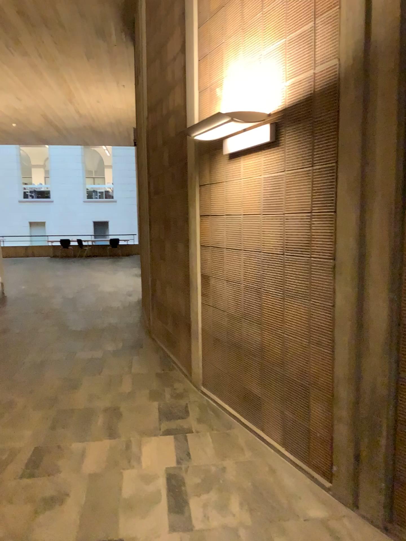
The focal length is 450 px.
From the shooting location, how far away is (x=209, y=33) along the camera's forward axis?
3498mm

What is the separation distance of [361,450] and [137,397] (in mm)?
2118

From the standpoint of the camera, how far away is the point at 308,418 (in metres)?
2.65

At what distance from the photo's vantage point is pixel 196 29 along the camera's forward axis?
3664 mm

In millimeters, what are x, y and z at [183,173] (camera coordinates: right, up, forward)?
(-183, 882, 4152)

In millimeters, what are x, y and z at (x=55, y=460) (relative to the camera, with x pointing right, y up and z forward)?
(-951, -1226, 2875)

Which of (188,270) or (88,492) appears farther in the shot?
(188,270)

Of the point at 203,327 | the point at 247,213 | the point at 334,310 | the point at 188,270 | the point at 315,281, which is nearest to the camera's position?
the point at 334,310

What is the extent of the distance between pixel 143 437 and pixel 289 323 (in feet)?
4.36

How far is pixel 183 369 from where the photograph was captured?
4516mm

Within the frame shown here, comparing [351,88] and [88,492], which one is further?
[88,492]

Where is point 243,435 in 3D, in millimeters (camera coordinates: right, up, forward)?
(279, -1180, 3189)

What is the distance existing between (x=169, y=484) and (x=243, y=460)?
1.68ft

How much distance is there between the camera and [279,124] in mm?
2727

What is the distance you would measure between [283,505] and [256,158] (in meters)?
2.08

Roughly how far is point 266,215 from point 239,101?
85cm

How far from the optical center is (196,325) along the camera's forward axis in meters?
4.09

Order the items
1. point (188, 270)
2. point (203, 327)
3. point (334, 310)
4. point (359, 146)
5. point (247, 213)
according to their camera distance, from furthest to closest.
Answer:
point (188, 270) → point (203, 327) → point (247, 213) → point (334, 310) → point (359, 146)

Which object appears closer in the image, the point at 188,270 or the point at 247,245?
the point at 247,245

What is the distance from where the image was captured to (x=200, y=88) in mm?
3688

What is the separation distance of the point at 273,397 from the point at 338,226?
1297 millimetres

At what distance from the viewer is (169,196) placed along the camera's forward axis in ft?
15.0

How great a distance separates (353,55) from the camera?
2.15 metres
